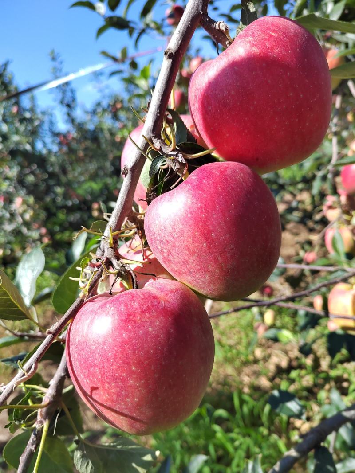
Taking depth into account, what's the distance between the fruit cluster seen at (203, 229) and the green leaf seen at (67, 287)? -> Around 0.101 m
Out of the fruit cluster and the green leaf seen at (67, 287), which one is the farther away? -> The green leaf
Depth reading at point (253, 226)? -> Around 0.233 m
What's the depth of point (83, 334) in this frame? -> Around 0.230 m
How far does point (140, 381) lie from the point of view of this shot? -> Around 0.224 m
